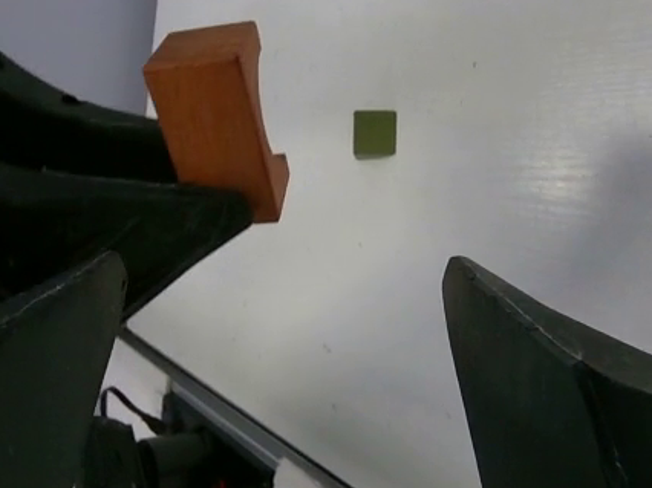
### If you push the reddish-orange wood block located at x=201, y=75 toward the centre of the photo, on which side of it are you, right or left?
left

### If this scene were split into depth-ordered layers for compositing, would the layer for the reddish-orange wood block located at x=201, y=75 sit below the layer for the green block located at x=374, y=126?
no

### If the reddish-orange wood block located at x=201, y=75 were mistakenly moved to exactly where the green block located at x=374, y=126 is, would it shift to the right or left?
right

